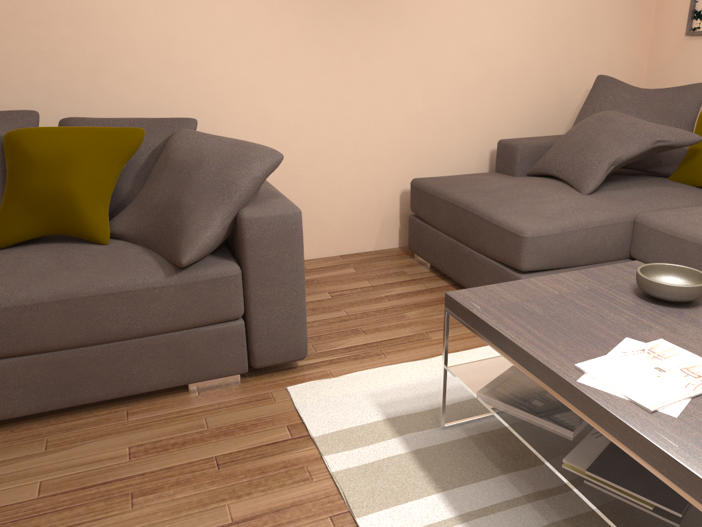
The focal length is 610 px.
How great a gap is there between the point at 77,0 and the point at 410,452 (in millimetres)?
2832

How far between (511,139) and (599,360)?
2716 millimetres

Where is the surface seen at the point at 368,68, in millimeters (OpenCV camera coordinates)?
(111, -1242, 3870)

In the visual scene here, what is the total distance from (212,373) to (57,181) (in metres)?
1.04

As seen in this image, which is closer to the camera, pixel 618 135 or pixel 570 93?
pixel 618 135

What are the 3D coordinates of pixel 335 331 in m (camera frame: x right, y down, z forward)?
(-0.08, 0.34, 3.10)

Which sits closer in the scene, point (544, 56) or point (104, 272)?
point (104, 272)

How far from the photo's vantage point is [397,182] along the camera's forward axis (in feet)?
13.8

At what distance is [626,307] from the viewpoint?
6.48 feet

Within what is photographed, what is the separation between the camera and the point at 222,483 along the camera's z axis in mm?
2036

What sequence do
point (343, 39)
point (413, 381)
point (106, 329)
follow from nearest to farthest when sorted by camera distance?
1. point (106, 329)
2. point (413, 381)
3. point (343, 39)

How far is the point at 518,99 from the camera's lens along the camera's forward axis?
14.2 ft

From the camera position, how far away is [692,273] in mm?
2073

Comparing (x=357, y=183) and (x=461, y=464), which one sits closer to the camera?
(x=461, y=464)

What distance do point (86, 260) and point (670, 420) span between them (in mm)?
2116

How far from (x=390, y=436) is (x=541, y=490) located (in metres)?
0.56

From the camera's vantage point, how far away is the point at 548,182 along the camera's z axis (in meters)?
3.58

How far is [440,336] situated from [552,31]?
2.53 m

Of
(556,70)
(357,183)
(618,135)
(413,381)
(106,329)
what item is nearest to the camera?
(106,329)

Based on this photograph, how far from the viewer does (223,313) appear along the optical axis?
8.14 feet

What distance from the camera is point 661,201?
325 centimetres

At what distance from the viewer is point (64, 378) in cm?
234

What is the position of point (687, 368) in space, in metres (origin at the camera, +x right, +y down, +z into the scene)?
(0.88, 0.28, 1.59)
